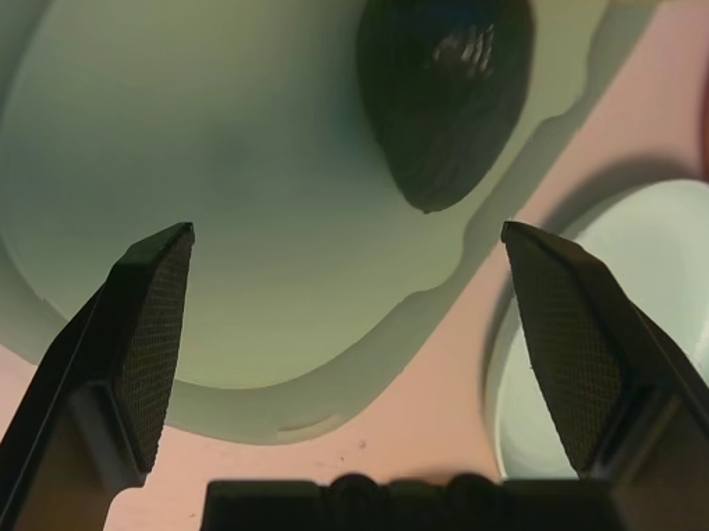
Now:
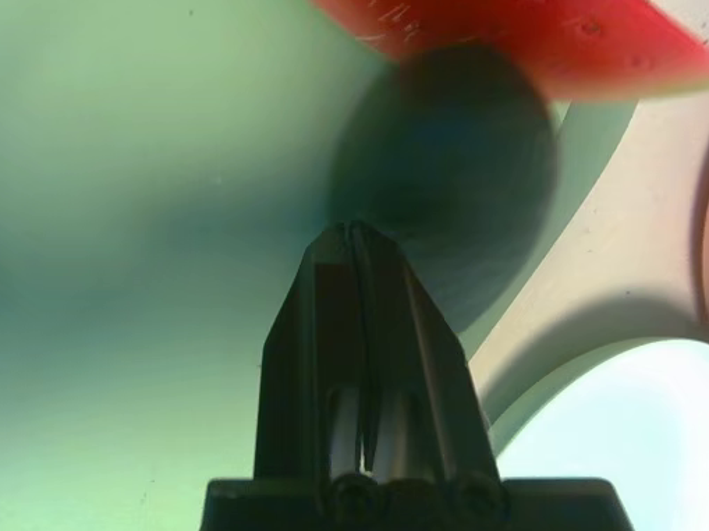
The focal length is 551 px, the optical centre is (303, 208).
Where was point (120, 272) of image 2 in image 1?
[288, 101]
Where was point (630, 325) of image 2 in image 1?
[650, 178]
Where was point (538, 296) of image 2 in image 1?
[583, 146]
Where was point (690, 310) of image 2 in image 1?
[696, 169]
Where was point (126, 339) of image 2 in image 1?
[289, 155]
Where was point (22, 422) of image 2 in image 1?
[215, 216]
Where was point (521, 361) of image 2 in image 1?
[568, 200]
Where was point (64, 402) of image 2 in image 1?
[244, 202]
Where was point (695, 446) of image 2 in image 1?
[693, 282]
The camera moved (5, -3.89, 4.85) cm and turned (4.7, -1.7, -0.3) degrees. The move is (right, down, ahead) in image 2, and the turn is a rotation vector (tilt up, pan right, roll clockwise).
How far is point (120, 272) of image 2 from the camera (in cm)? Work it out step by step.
In image 1: (288, 101)
Lens distortion: small
With the camera's turn undone = (288, 101) rotated by (-4.7, 1.7, 0.3) degrees = (305, 147)
Shift in x = 305 - 120 = 185 px
Pixels from centre = 305 - 303 = 2 px
Depth = (focal length · move right - pixels from centre · move ahead) / shift = (551 · 5 - 2 · 4.85) / 185 = (2755 - 9.7) / 185 = 2745.3 / 185 = 14.8 cm
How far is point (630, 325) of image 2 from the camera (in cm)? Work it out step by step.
In image 1: (650, 178)
Lens distortion: small
With the camera's turn undone = (650, 178) rotated by (-4.7, 1.7, 0.3) degrees = (673, 225)
Shift in y = 225 - 325 = -100 px
Pixels from centre = 225 - 208 = 17 px
Depth = (focal length · move down - pixels from centre · move ahead) / shift = (551 · (-3.89) - 17 · 4.85) / (-100) = (-2143.39 - 82.45) / (-100) = -2225.84 / (-100) = 22.3 cm
